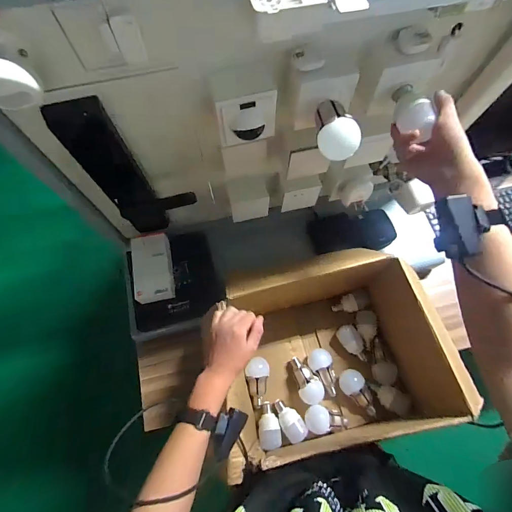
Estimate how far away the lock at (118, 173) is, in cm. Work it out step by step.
Endpoints: (44, 104), (167, 228)
Actual size ≈ 33.3 cm
Apparent size = √((167 - 44)² + (228 - 104)²) = 175 px
Focal length ≈ 310 px
Depth = focal length · actual size / apparent size = 310 · 33.3 / 175 = 59.0 cm
